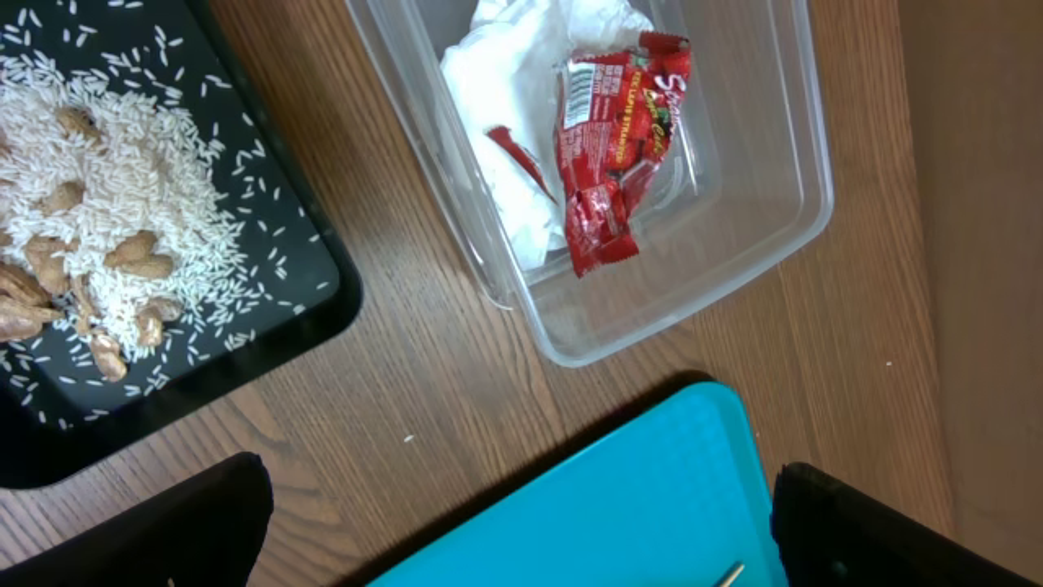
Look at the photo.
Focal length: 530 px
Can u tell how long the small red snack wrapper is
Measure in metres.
0.121 meters

